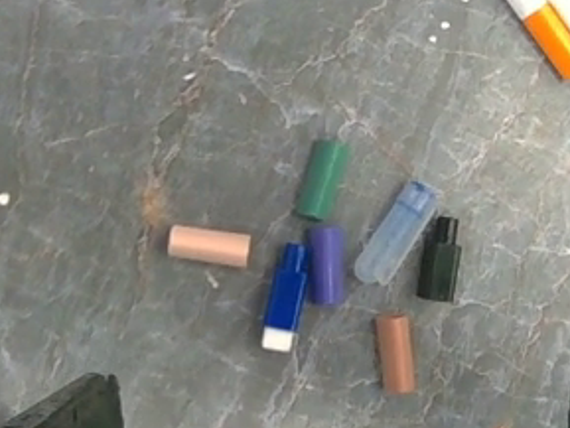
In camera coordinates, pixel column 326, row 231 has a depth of 13.0 inches.
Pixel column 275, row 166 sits 13.3 inches from the camera.
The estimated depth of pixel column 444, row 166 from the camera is 13.4 inches.
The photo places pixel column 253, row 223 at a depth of 13.3 inches.
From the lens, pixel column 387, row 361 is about 13.0 inches away.
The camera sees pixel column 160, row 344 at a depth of 13.2 inches.
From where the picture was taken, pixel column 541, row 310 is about 13.4 inches away.
